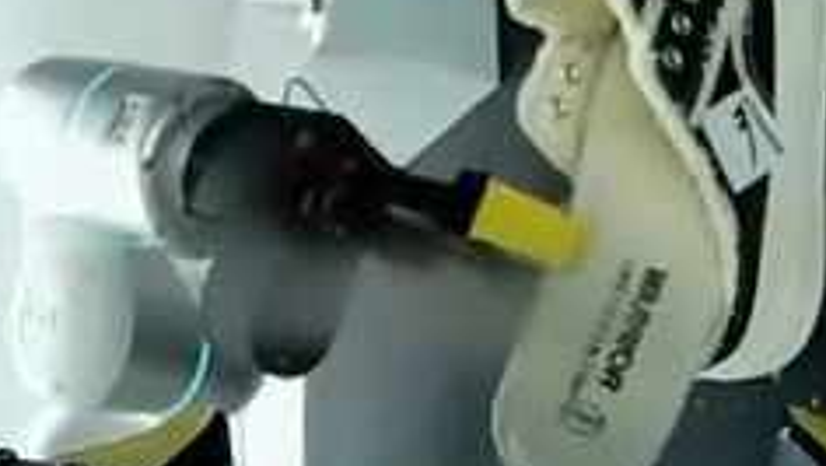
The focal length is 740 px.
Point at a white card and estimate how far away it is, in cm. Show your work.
Position in the image: (740, 131)
Endpoints: (720, 99), (765, 174)
Size in the image = √((765 - 720)² + (174 - 99)²) = 87 px
True size ≈ 3.5 cm
Depth = focal length · true size / size in the image = 740 · 3.5 / 87 = 29.8 cm
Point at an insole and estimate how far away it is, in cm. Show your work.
Position in the image: (624, 324)
Endpoints: (568, 266), (718, 315)
Size in the image = √((718 - 568)² + (315 - 266)²) = 158 px
True size ≈ 5.8 cm
Depth = focal length · true size / size in the image = 740 · 5.8 / 158 = 27.2 cm
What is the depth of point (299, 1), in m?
0.87
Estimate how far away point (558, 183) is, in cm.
46.7
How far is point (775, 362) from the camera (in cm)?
28.6
